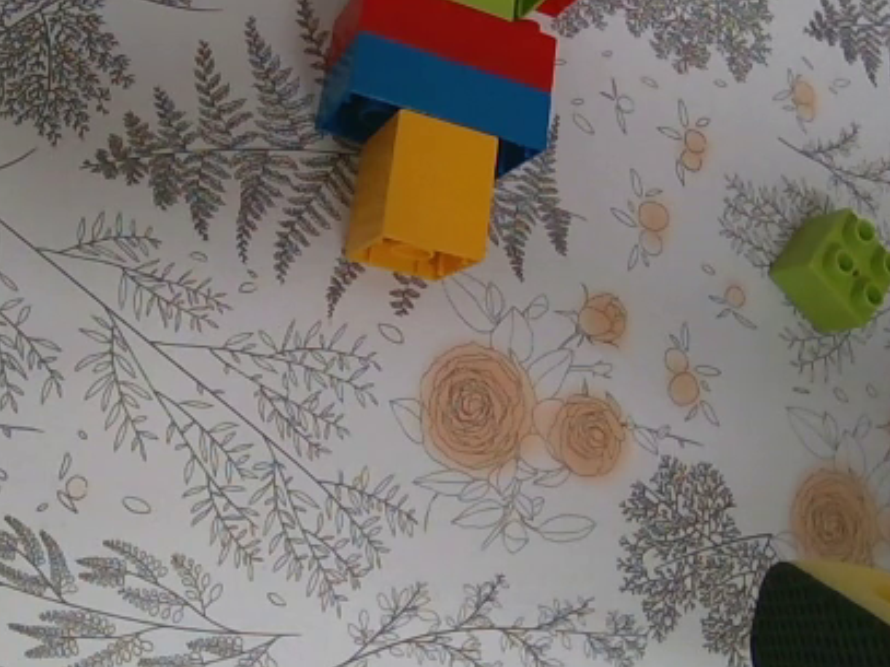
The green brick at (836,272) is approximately four centimetres in width.
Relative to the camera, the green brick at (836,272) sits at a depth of twenty-nine centimetres.
